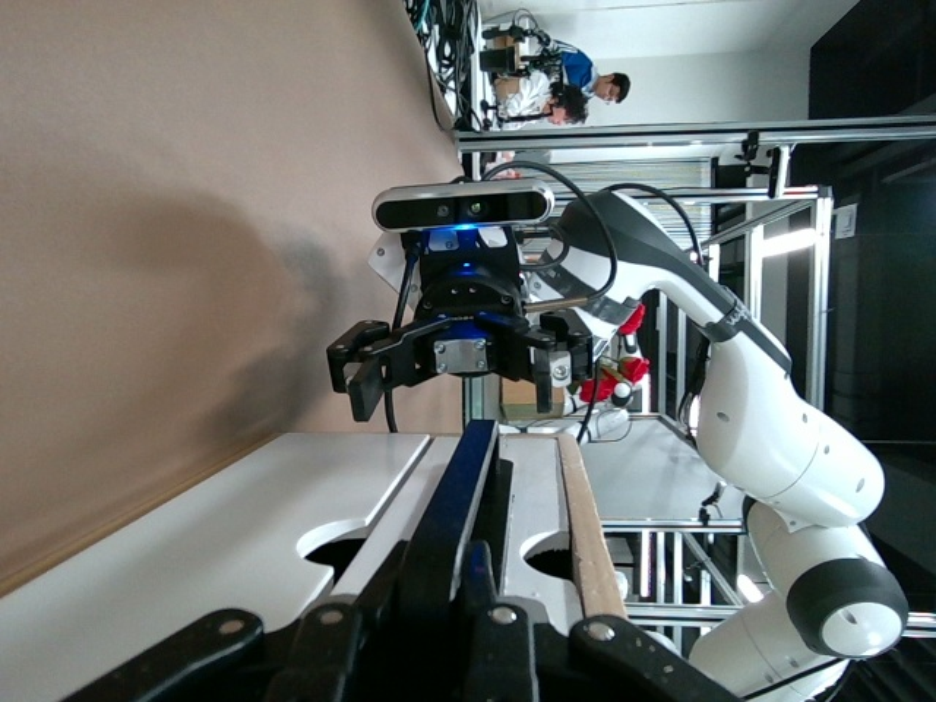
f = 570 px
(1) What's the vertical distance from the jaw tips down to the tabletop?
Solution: 158 mm.
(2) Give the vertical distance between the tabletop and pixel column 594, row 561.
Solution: 206 mm.
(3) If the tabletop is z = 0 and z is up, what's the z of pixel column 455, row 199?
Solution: 139 mm.
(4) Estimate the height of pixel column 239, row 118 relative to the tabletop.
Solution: 0 mm.
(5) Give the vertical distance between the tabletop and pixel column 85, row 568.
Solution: 23 mm.
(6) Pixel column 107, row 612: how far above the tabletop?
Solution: 52 mm.
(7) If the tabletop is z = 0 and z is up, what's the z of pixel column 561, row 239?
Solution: 208 mm.
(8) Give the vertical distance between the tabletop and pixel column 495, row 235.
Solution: 161 mm.
